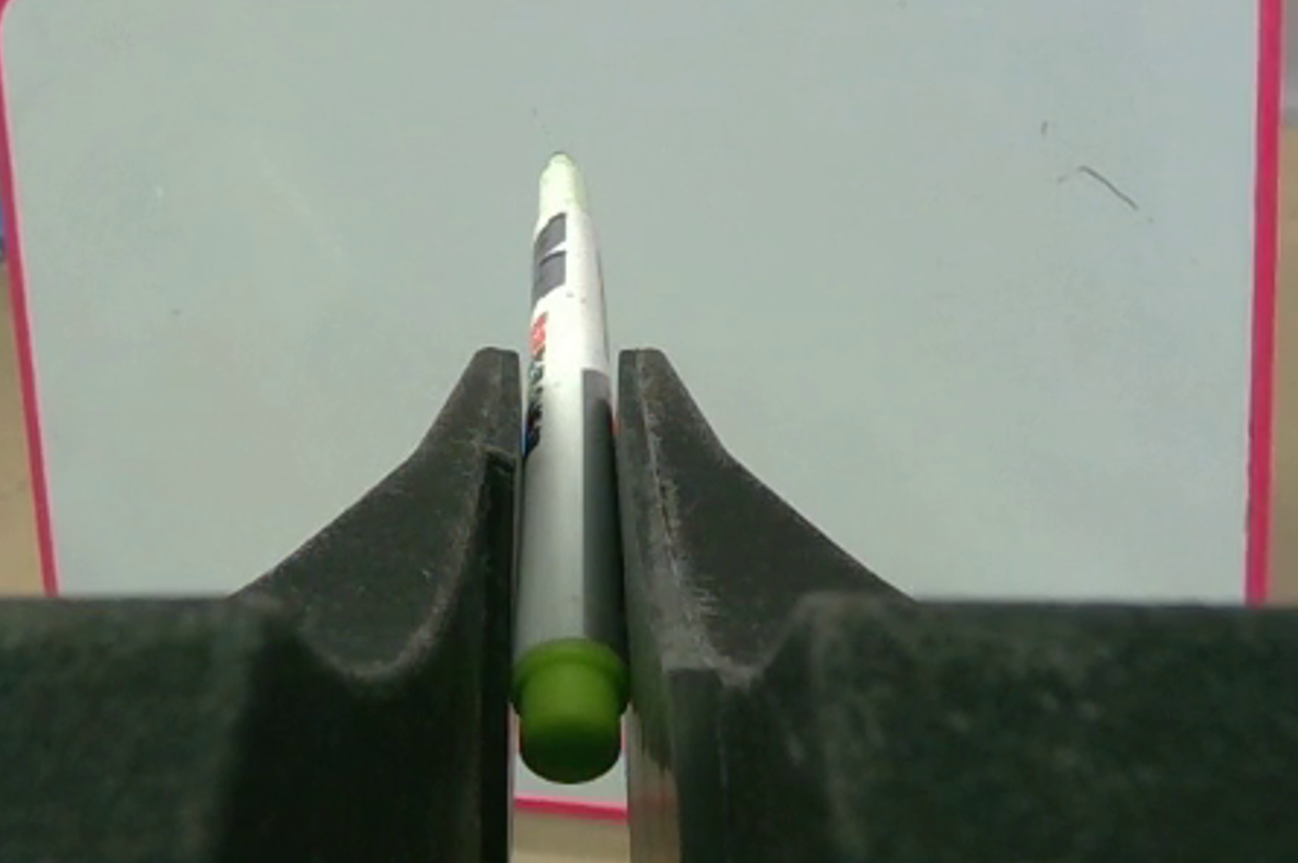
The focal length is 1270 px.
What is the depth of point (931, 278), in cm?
37.8
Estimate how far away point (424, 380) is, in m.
0.415
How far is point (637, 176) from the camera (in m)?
0.392
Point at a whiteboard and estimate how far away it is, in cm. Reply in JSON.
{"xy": [902, 106], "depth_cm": 37.2}
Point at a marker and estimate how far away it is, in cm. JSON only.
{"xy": [567, 619], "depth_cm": 10.1}
